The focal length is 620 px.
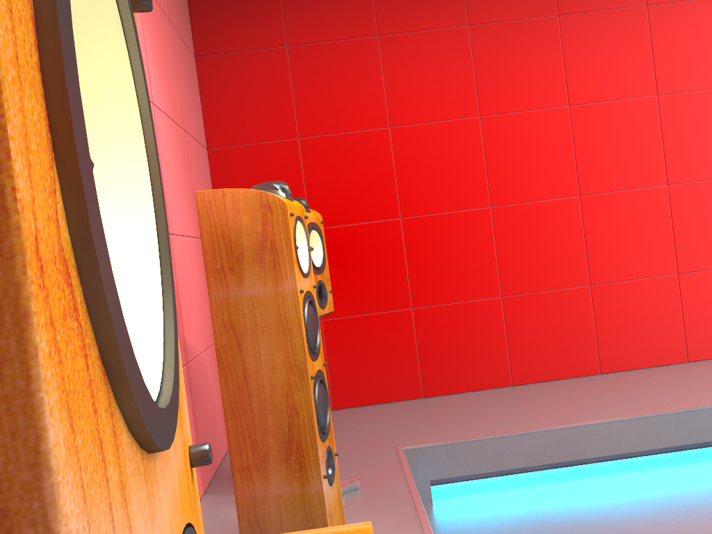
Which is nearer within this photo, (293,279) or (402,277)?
(293,279)

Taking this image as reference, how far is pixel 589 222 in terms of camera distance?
3.42 meters

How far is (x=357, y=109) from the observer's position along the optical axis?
336cm

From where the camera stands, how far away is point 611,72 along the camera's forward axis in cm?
341

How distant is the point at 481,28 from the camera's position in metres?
3.38

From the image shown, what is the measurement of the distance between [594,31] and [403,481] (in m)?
2.64

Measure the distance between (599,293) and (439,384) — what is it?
1.03 metres

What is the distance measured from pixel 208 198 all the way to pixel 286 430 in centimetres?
61

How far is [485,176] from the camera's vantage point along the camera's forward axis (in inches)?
134

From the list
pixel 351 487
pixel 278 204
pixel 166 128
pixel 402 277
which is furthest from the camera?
pixel 402 277

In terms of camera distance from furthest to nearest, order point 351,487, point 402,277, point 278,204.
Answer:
point 402,277 > point 351,487 > point 278,204

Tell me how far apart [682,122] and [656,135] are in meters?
0.17

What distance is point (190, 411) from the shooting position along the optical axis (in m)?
2.32

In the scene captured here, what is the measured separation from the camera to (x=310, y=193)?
336 centimetres

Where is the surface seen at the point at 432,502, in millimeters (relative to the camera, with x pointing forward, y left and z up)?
(2603, -321, -994)

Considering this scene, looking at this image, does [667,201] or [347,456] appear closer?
[347,456]

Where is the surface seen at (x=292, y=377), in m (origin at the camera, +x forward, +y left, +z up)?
(1.51, 0.16, -0.27)

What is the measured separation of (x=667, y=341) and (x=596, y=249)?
65 centimetres

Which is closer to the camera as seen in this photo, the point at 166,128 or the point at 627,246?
the point at 166,128

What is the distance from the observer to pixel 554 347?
3.42 metres

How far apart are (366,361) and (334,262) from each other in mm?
570

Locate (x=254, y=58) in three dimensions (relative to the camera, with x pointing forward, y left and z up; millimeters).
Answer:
(3335, 547, 1130)

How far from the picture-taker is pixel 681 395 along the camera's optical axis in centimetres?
284
